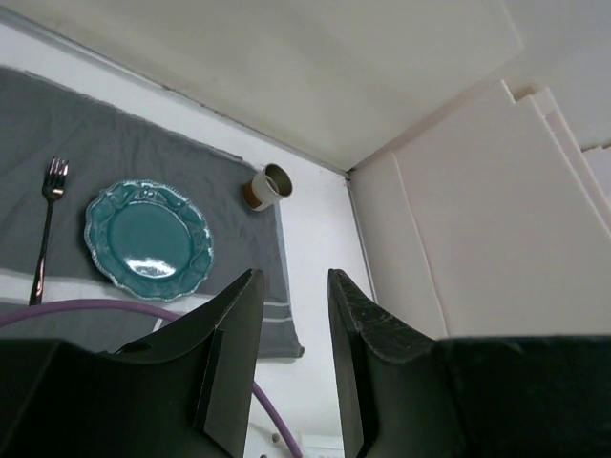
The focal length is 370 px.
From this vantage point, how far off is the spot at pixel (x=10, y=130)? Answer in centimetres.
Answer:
Depth: 50.0 centimetres.
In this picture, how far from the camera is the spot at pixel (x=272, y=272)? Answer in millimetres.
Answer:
Roughly 758 millimetres from the viewpoint.
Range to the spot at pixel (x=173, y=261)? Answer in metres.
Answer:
I'd say 0.601 metres.
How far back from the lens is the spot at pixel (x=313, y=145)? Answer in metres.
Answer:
1.036 metres, roughly.
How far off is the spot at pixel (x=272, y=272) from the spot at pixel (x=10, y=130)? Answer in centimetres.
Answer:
Estimated: 47.3 centimetres.
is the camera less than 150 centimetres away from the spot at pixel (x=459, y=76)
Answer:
yes
